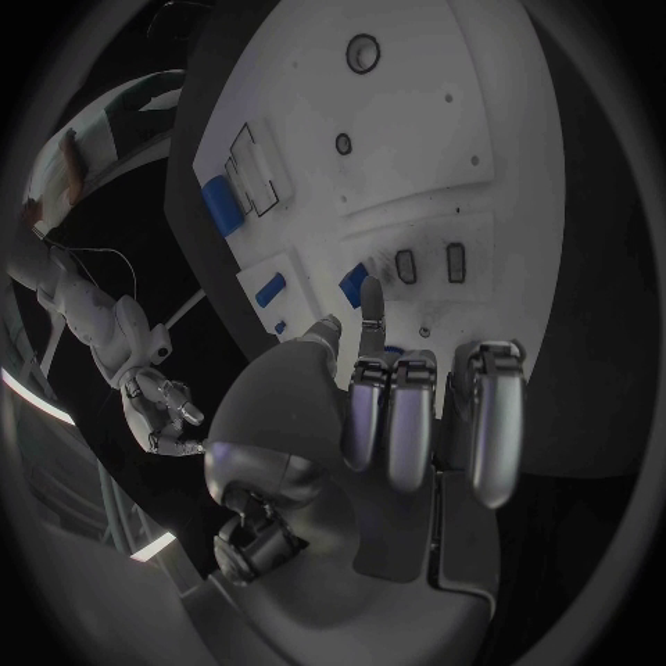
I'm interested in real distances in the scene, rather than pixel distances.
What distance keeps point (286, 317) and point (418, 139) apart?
0.762 feet

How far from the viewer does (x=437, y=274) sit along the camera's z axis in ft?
0.403

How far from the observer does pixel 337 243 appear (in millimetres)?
167

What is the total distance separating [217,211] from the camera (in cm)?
18.7

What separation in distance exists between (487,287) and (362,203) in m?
0.101

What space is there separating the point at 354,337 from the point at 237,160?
0.204 meters

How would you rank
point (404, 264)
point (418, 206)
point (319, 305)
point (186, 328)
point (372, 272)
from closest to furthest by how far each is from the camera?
point (418, 206) → point (404, 264) → point (372, 272) → point (319, 305) → point (186, 328)

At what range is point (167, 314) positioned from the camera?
94.4 centimetres

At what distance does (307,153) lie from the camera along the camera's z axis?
129 mm

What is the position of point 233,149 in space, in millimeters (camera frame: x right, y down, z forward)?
(-100, -144, 134)

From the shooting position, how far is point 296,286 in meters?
0.216

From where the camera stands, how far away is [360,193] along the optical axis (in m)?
0.122

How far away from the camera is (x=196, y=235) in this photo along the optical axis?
1.137 feet

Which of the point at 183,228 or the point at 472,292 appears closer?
the point at 472,292

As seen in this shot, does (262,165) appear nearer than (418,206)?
No

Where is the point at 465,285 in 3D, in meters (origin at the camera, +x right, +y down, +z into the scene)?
(0.091, -0.028, 0.114)

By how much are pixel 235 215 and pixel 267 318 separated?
0.472 ft

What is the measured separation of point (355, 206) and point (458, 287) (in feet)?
0.294

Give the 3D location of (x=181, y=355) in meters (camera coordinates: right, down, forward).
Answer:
(-1.045, 0.118, 1.019)

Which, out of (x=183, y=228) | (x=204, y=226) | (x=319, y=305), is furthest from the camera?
(x=183, y=228)

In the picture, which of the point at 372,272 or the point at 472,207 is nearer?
the point at 472,207

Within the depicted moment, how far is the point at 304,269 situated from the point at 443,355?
0.547 ft

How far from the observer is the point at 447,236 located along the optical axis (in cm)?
10.5
